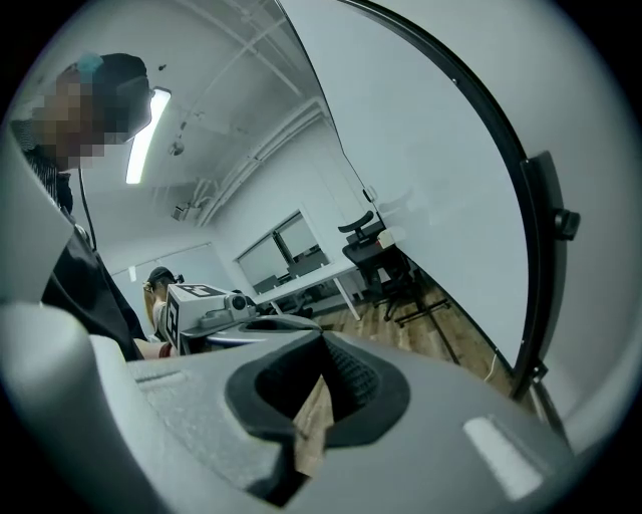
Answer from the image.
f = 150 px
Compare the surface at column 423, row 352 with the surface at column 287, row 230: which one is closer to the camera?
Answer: the surface at column 423, row 352
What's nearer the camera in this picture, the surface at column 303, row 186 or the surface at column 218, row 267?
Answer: the surface at column 303, row 186
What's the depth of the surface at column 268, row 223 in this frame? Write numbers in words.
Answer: two hundred eighty-two centimetres
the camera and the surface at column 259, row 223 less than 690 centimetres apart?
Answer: yes
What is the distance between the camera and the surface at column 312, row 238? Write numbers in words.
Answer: two hundred seventy-one centimetres
